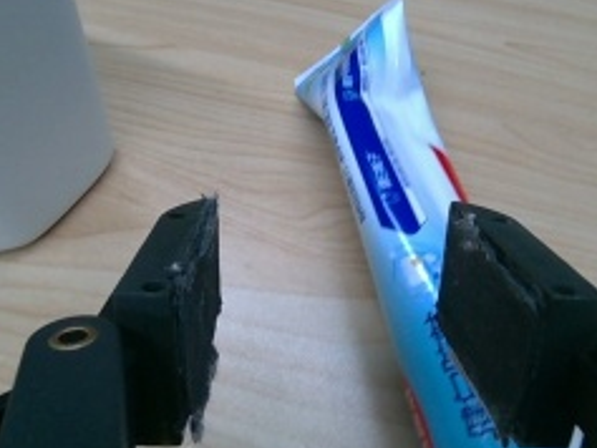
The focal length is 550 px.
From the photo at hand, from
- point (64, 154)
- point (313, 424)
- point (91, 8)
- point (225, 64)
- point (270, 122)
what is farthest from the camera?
point (91, 8)

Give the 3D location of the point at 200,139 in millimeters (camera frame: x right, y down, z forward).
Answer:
(-41, -35, 225)

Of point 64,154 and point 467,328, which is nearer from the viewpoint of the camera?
point 467,328

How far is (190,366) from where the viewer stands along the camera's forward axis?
0.080 metres

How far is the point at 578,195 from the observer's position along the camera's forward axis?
0.214 metres

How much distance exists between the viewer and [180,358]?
0.077 metres

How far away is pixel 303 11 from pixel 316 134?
9.3 cm

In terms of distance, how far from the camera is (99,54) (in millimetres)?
258

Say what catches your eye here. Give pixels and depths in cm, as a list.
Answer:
- table [560, 64]: 26.5 cm
- toothpaste tube [396, 252]: 15.2 cm

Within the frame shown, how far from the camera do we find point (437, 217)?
6.30 inches

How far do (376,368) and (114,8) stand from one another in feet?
0.745

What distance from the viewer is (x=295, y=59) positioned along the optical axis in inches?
10.25

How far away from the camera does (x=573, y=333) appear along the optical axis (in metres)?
0.074

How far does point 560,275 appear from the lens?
7.8 cm

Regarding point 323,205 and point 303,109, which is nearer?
point 323,205

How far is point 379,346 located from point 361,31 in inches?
4.81

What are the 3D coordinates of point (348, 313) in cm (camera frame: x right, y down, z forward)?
(1.6, 2.9, 17.9)

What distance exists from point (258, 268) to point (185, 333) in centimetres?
11.0
